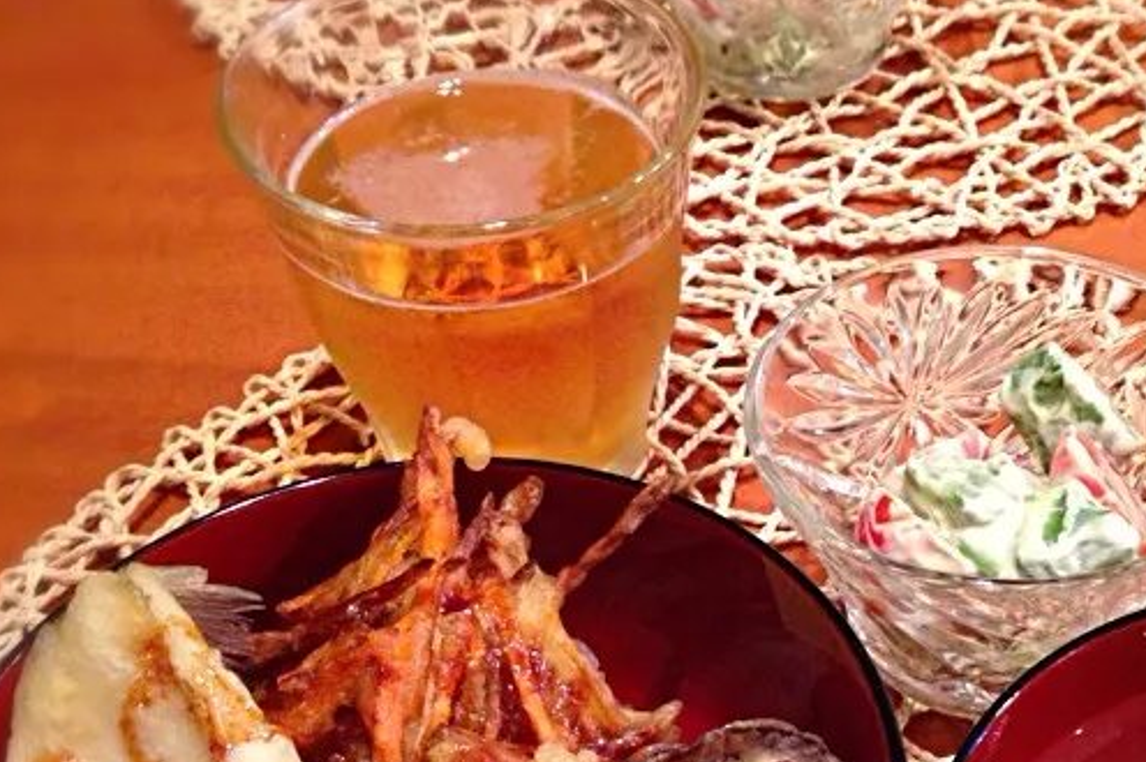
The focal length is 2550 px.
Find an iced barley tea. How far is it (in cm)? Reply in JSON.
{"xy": [486, 266], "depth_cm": 47.6}
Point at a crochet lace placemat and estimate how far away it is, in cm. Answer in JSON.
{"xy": [996, 19], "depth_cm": 62.0}
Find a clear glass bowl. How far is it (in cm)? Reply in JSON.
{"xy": [953, 382], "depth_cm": 50.3}
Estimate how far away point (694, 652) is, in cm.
45.9
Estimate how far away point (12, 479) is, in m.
0.52
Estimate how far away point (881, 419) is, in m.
0.50
